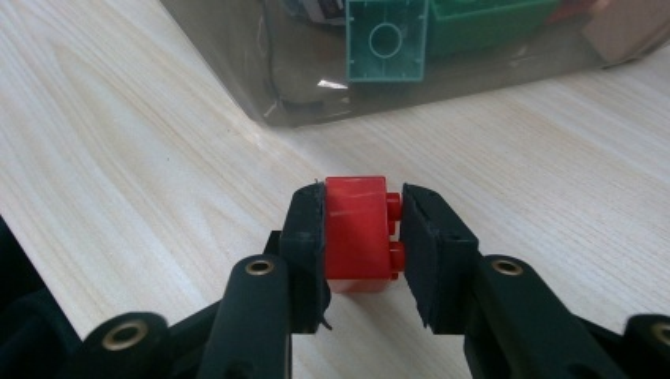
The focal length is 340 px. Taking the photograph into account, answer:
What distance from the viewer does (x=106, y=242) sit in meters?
0.143

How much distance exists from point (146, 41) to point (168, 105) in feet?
0.164

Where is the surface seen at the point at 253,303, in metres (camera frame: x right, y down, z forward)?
(-0.014, 0.020, 0.060)

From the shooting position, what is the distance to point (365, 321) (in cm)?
12.1

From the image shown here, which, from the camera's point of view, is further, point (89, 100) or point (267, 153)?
point (89, 100)

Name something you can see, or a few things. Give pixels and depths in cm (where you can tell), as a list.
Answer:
- clear bin [237,63]
- small red brick [351,225]: 9.0 cm

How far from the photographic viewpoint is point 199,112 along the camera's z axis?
0.543ft

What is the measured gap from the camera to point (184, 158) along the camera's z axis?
0.512 ft

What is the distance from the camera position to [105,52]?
189 millimetres

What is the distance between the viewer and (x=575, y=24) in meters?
0.127

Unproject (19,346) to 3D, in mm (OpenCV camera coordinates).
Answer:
(-149, 75, 162)

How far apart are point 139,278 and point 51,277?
39 millimetres

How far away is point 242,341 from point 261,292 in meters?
0.012

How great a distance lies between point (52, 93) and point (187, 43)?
7.5cm

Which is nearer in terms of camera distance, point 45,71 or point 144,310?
point 144,310

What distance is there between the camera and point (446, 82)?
14.6 centimetres

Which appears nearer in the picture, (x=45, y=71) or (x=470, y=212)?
(x=470, y=212)

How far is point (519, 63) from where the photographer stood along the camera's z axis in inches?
5.62
